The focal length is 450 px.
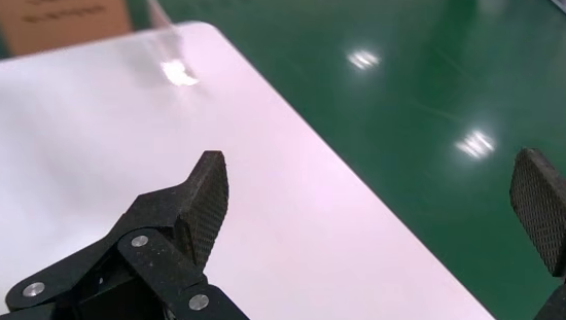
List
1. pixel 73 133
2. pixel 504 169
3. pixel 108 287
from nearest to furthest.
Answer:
pixel 108 287, pixel 73 133, pixel 504 169

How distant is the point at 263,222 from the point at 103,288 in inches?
21.81

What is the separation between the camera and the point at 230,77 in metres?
0.900

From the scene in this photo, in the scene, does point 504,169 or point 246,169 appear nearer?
point 246,169

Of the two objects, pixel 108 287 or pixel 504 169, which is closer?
pixel 108 287

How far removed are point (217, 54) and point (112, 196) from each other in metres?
0.402

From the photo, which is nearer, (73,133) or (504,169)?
(73,133)

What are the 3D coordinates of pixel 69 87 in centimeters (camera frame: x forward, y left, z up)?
(87.7, 38.8, 13.4)

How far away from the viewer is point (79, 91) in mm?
870

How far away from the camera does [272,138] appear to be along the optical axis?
774mm

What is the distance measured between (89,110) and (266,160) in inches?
13.08

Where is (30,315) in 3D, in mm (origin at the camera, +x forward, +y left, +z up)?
(88, 45, -28)

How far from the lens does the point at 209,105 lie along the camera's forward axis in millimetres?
840

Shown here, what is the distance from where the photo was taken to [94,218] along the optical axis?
2.165 feet

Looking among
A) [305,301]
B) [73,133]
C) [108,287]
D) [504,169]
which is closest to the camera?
[108,287]

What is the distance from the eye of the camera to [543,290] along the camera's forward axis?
1.259m

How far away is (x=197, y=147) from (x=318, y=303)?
0.335 m

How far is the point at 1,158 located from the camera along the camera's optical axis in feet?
2.452

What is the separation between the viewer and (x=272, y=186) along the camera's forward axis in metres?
0.698

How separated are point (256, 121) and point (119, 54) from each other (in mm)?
359

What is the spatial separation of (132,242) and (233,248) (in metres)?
0.530

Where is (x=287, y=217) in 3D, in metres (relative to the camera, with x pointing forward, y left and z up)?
(0.657, -0.009, -0.082)

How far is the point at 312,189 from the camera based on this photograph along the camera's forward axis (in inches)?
27.18
